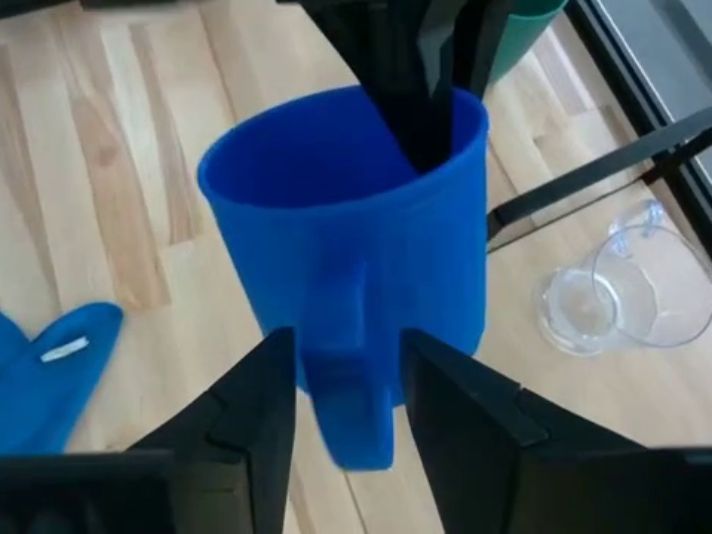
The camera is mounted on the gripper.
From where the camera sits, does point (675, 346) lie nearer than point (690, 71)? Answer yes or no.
Yes.

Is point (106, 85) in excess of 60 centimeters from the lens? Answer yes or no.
No.

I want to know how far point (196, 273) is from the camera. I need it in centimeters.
39.6 centimeters.

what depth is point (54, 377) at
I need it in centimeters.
34.5 centimeters.

